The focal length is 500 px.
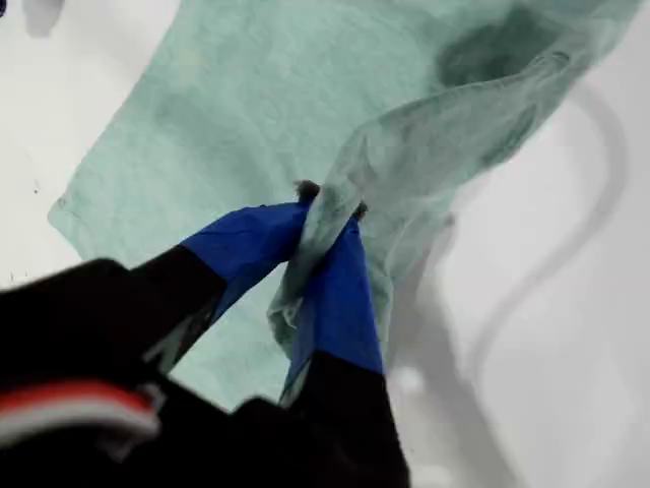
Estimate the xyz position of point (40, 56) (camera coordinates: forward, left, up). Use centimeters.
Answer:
(37.2, 20.8, 13.9)

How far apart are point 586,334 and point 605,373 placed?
0.063 feet

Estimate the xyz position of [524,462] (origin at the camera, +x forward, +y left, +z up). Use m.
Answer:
(0.248, -0.100, -0.107)

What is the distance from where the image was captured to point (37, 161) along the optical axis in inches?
15.40

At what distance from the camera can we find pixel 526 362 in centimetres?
24.1

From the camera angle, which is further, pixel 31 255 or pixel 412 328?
pixel 31 255

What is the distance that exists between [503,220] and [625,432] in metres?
0.11

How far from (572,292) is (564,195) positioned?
0.145 ft

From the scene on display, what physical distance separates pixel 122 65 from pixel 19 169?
140 mm

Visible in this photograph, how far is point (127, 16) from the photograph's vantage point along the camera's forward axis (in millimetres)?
329

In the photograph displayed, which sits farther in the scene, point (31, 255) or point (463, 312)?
point (31, 255)

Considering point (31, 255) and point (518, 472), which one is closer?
point (518, 472)

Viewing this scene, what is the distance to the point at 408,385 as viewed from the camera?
26.8 cm

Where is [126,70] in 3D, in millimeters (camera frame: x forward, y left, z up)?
(335, 131, 116)

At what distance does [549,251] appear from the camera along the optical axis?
0.750 ft

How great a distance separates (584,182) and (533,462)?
0.449ft

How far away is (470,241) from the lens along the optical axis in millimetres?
243

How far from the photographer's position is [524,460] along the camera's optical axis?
24.8cm

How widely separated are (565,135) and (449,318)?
0.10 meters

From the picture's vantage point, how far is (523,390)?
0.24m

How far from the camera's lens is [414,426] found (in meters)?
0.27
